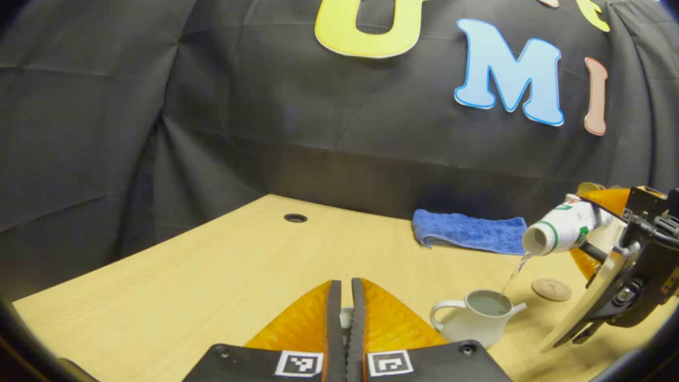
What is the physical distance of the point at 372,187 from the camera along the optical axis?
708 mm

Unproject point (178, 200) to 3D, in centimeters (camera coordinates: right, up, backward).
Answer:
(-55.7, -5.1, -74.8)

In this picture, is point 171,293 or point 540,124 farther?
point 540,124

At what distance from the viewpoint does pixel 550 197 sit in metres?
0.599

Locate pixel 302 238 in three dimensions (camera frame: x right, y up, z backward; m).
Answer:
(-0.074, -0.112, -0.503)

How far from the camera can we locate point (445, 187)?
66.4 cm

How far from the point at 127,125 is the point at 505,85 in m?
1.139

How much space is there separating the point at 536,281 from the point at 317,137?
674 millimetres

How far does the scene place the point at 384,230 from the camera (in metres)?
0.624

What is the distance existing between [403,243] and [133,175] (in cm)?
82.5

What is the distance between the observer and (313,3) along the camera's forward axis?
592 mm

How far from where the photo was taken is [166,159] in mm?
706

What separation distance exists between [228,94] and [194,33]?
33.5 centimetres

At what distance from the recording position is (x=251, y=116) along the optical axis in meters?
0.681

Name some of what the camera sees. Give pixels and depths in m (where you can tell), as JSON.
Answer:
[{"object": "folded blue cloth", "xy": [468, 233], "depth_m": 0.561}, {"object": "open white teapot", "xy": [472, 320], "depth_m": 0.207}, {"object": "bottle", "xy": [559, 230]}, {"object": "round coaster", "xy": [551, 289]}, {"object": "teapot lid", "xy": [346, 315]}, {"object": "table", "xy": [204, 276], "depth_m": 0.295}]

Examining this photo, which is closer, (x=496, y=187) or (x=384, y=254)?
(x=384, y=254)

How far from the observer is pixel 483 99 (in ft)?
1.917

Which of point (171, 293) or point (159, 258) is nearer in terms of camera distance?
point (171, 293)
